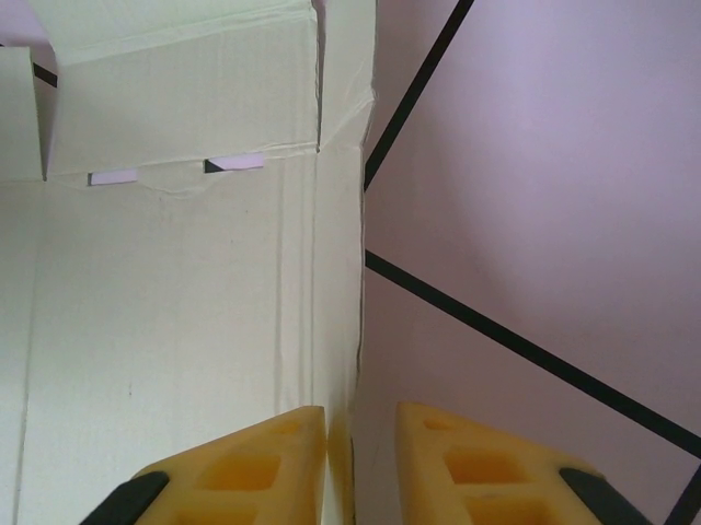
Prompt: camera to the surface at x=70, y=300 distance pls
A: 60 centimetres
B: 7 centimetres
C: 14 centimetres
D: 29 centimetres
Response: C

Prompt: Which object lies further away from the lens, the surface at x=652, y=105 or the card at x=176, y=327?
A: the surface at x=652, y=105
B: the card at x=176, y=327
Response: B

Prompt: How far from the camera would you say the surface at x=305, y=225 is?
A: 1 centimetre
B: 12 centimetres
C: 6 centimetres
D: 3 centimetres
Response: B

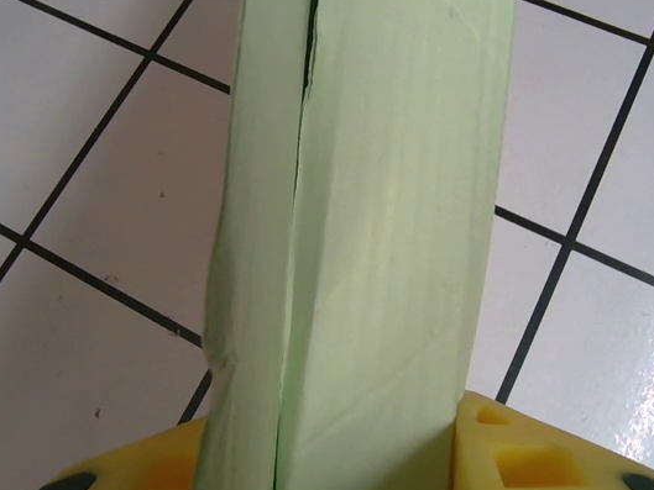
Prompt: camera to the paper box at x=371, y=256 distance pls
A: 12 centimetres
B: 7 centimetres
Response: B

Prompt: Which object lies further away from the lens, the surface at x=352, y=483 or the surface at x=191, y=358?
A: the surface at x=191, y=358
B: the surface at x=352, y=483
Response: A

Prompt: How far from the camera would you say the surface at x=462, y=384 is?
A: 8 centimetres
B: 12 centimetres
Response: A

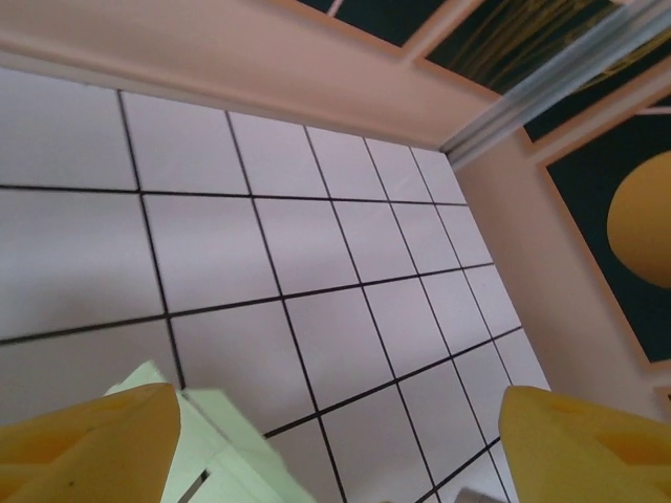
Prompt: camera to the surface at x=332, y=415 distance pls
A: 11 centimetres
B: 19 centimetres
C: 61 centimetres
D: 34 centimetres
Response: D

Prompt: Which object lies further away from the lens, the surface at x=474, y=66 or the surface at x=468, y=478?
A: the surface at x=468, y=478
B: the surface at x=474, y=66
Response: B

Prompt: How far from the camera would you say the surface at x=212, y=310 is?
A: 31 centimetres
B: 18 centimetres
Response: A

